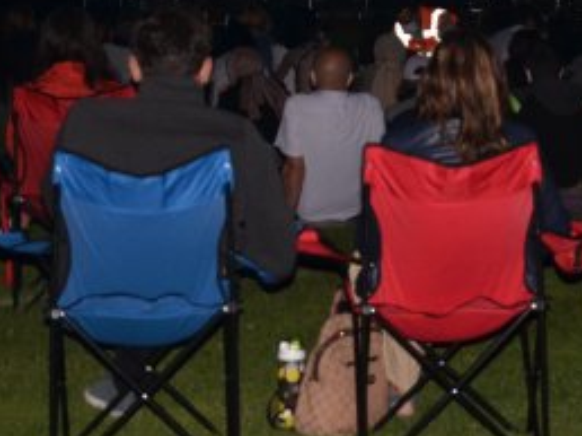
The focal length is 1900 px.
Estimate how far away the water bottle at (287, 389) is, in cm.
629.3
